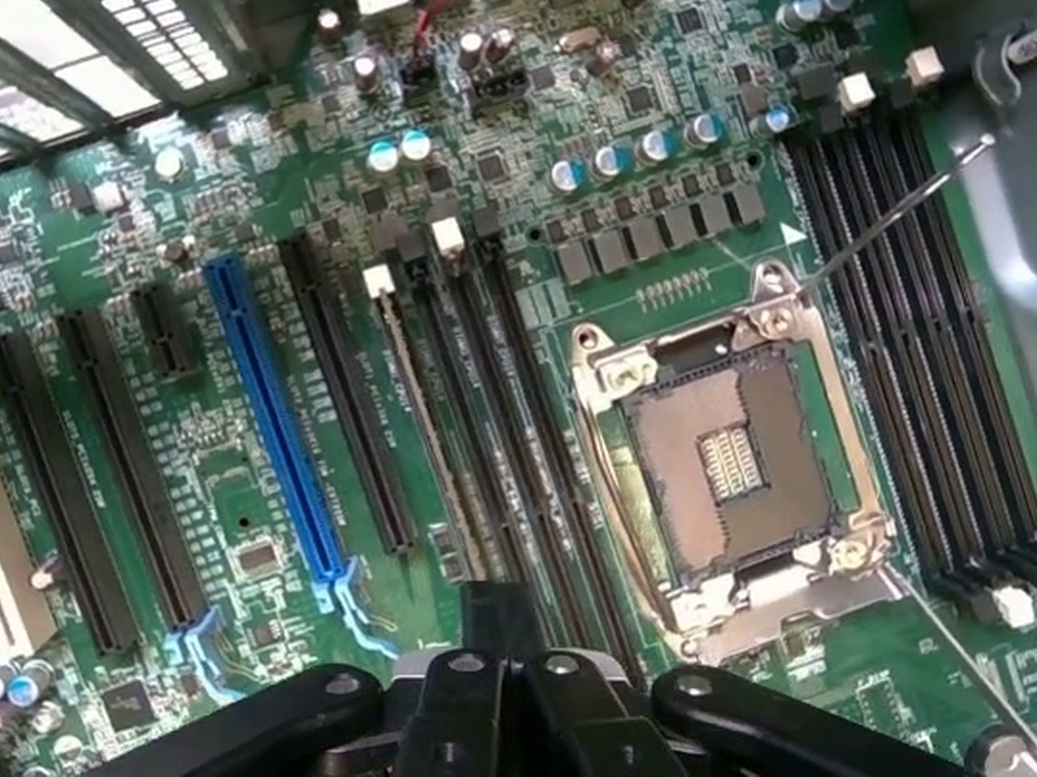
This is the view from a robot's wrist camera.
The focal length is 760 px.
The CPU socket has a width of 79 millimeters.
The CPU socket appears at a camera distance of 218 millimeters.
